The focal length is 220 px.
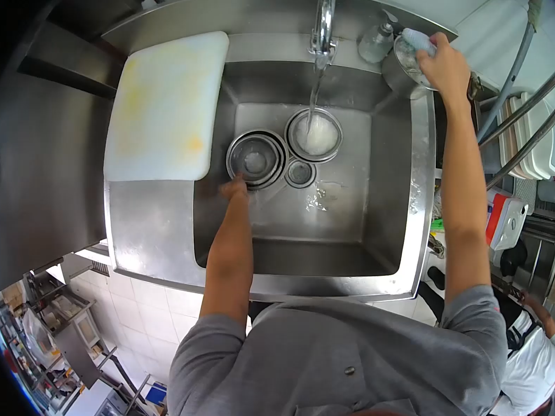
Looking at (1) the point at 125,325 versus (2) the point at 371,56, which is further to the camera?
(1) the point at 125,325

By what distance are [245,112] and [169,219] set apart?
0.480 m

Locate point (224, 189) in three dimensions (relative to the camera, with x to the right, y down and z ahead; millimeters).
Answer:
(-146, -50, 580)

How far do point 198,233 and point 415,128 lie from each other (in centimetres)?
60.0

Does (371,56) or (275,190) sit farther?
(275,190)

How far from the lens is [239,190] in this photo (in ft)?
1.810

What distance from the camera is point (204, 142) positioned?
43.9cm

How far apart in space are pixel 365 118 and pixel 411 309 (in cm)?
145.2

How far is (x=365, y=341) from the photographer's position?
0.222 m

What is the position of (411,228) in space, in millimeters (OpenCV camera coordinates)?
(327, 50, 453)

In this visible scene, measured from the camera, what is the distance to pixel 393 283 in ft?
1.542

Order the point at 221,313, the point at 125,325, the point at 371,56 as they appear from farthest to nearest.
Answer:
the point at 125,325
the point at 371,56
the point at 221,313

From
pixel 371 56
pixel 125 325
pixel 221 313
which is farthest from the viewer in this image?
pixel 125 325

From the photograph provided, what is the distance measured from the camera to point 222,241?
0.406 metres

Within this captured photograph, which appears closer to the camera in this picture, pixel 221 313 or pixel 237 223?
pixel 221 313

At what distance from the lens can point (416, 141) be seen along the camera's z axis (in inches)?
16.72

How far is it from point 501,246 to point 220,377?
3.499 ft

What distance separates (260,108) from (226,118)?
0.155m

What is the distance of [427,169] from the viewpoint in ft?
1.420

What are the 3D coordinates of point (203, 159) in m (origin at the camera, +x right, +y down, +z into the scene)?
(-0.164, -0.106, 0.446)

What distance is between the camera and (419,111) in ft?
1.356

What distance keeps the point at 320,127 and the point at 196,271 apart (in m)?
0.581

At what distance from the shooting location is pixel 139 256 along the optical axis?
0.501 m
